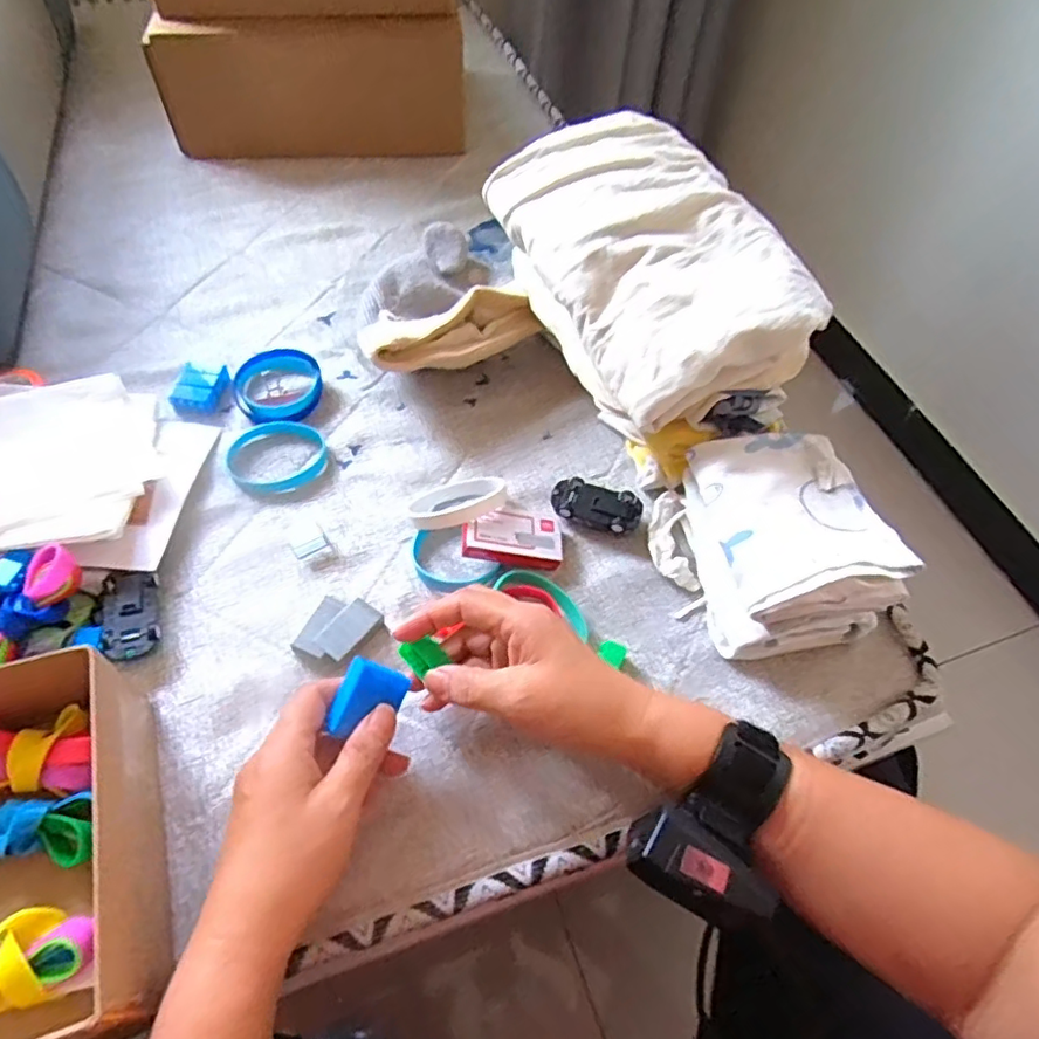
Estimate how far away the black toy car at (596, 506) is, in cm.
49.2
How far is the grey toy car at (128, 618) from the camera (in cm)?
42.7
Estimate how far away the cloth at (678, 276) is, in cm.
49.1
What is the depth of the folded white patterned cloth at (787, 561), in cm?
43.8
